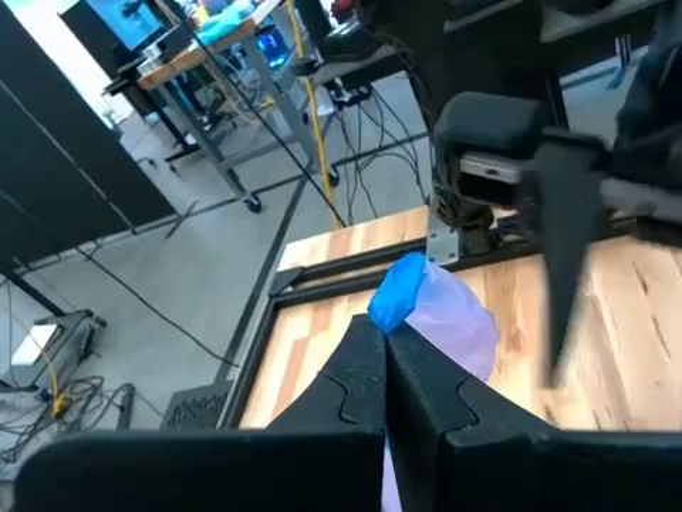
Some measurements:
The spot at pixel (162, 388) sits 2.15 m from the camera.
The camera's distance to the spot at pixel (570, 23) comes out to 0.76 m.
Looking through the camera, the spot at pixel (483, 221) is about 0.64 m away.
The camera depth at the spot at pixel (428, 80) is 0.48 m.
